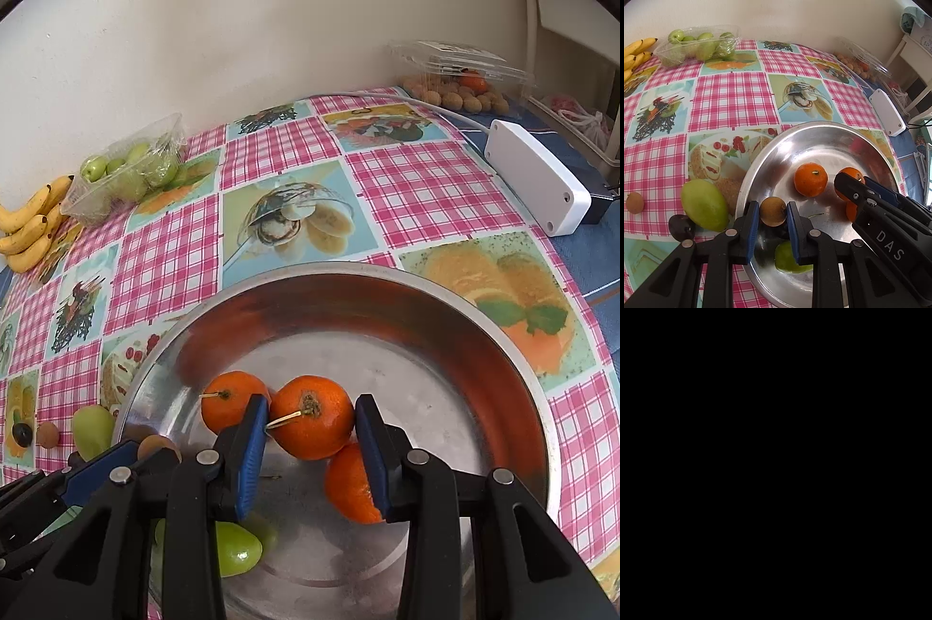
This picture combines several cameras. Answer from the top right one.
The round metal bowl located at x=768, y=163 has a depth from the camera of 5.5 in.
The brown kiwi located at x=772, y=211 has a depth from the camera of 4.5 in.
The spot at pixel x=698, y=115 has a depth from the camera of 6.9 in.
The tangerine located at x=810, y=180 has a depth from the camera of 5.5 in.
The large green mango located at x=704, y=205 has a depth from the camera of 4.0 in.
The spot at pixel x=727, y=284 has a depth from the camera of 1.5 in.
